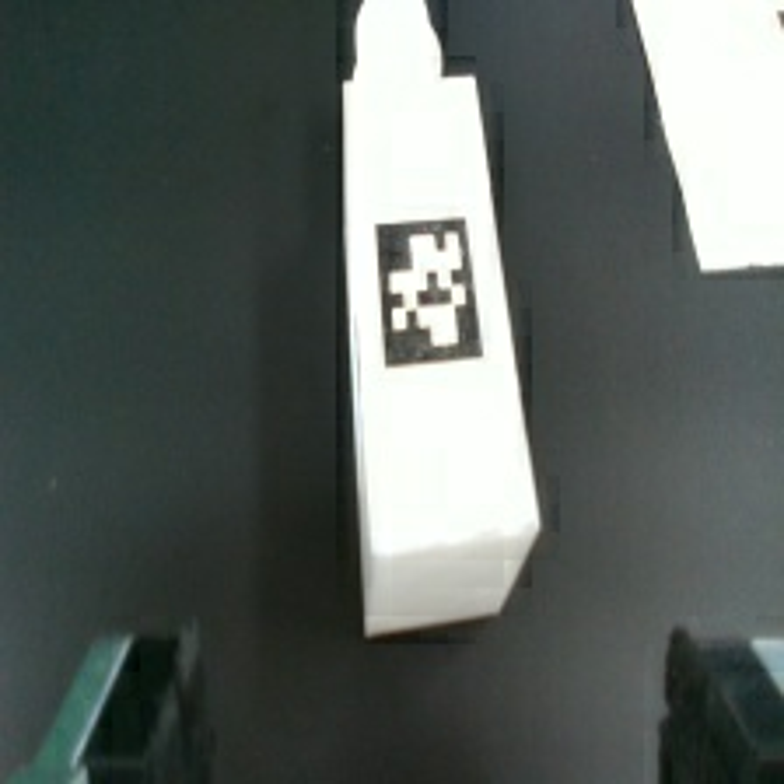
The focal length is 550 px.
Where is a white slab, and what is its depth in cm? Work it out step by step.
Location: (446, 495)
Opposite edges: (352, 319), (506, 311)
Apparent size = √((506 − 352)² + (319 − 311)²) = 154 px
True size ≈ 3.1 cm
Distance from the camera = focal length × true size / apparent size = 550 × 3.1 / 154 = 11.1 cm
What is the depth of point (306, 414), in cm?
13.6
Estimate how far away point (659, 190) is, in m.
0.165
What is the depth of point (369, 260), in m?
0.115
